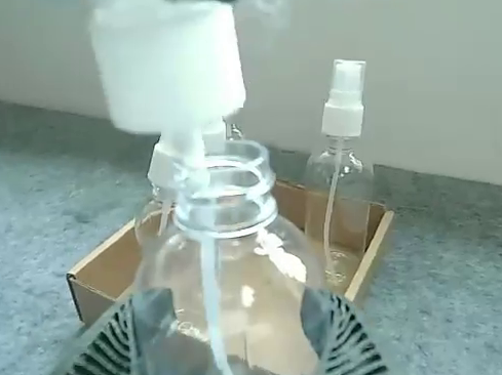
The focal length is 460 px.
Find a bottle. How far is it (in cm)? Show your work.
Location: (338, 177)
Edges: (305, 177), (373, 177)
Apparent size = 373 - 305 = 68 px
Actual size ≈ 4.1 cm
Depth = focal length * actual size / apparent size = 460 * 4.1 / 68 = 27.7 cm
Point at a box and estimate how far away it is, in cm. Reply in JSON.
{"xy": [101, 278], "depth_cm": 28.6}
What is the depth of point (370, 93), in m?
0.42
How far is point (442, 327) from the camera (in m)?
0.28
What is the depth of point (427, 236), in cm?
35.9
